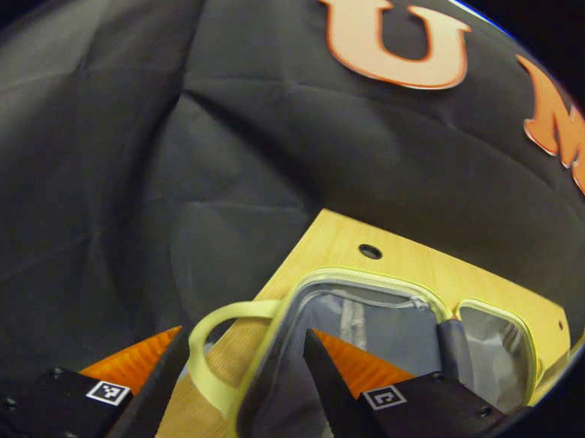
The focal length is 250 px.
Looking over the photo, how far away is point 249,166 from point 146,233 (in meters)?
0.296

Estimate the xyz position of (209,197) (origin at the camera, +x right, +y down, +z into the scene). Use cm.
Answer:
(-19.3, -6.1, 53.7)

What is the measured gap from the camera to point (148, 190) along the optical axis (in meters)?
0.444

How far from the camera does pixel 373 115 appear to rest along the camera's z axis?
1.350 feet

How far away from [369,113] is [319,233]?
283 millimetres

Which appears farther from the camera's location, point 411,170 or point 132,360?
point 411,170

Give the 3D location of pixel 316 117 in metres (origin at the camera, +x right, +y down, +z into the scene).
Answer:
(0.056, -0.231, 0.444)

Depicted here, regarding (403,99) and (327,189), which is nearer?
(403,99)

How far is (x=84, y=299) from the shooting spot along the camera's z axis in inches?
13.46

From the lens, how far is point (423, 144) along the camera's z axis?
0.409 metres

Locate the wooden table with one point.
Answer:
(372,267)

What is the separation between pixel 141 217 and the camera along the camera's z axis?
44.9 centimetres

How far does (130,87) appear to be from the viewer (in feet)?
1.026

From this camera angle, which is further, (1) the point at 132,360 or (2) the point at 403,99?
(2) the point at 403,99

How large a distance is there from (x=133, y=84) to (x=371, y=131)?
1.551ft

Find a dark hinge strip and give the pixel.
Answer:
(454,345)

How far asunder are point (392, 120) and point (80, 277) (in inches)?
28.29

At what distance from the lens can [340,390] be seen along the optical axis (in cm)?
7.3

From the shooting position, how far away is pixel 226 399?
0.119m
